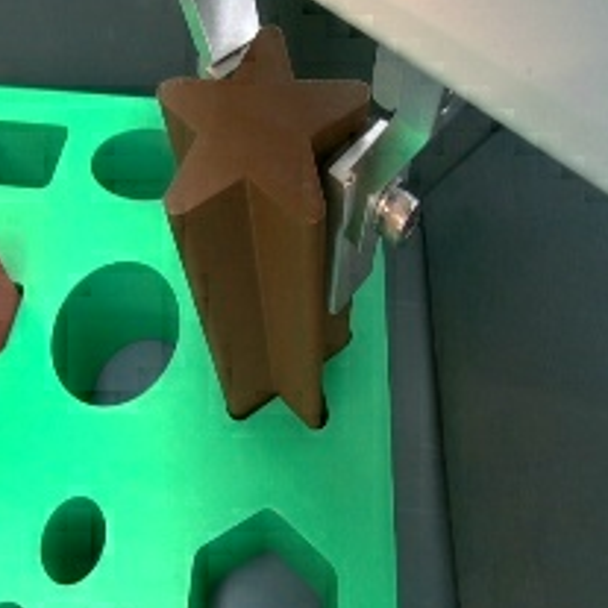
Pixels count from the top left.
- Quick sanity check: the surface at (374, 189) more than 7 inches out from the camera? Reply YES or NO.
- NO
- What's the distance between the surface at (506, 139) and the surface at (257, 489)?
- about 7.6 inches
- The surface at (459, 180) is how far from the camera?
- about 10.6 inches
- Where along the depth axis is the surface at (506, 139), counting from the camera?
- about 10.0 inches
